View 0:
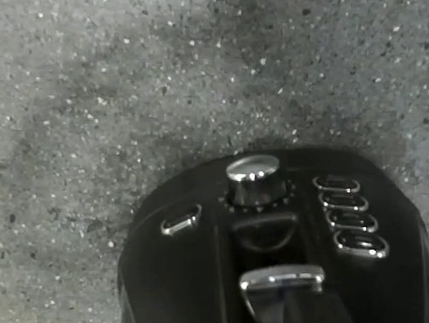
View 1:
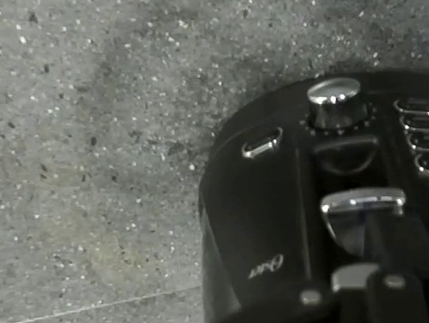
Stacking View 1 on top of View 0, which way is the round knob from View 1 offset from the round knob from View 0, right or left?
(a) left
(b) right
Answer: (b) right
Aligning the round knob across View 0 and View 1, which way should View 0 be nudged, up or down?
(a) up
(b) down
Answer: (a) up
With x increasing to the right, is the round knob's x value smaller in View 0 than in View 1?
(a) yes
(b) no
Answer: (a) yes
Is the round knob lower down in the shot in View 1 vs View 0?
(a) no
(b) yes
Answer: (a) no
